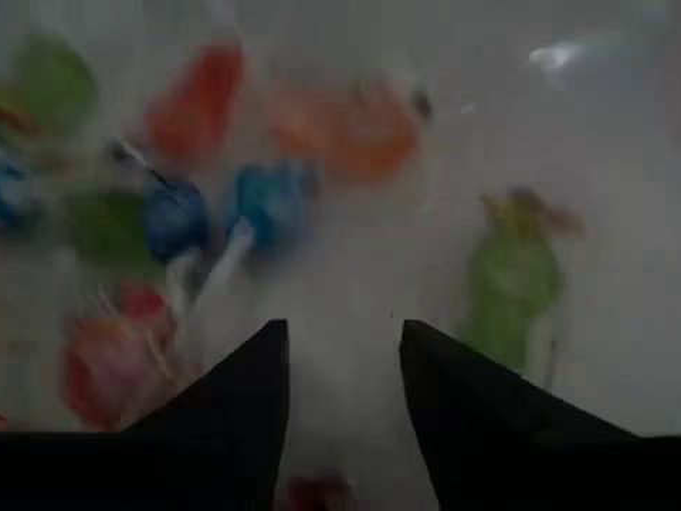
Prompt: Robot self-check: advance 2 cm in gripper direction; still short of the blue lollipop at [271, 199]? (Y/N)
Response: Y.

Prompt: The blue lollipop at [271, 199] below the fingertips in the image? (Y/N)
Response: N.

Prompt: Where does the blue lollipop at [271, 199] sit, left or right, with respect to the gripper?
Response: The answer is left.

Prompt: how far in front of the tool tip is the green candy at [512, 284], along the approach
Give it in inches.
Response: Approx. 0.7 in.

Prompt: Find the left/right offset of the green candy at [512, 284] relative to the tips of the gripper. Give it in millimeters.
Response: From here, 45 mm to the right.

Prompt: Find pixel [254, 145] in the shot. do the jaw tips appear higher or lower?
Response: The jaw tips are lower in the shot.

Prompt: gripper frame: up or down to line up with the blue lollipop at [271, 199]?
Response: Shift up.

